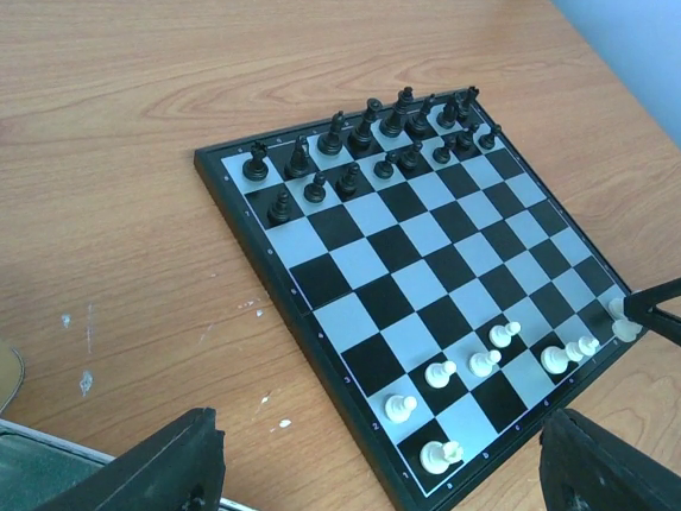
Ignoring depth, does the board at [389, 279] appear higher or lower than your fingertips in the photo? In the photo, the board at [389, 279] appears higher than the fingertips.
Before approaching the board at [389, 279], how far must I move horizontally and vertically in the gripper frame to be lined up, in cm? It's 0.5 centimetres right and 7.1 centimetres down.
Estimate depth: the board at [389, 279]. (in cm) 32.4 centimetres.
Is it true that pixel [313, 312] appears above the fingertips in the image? Yes.
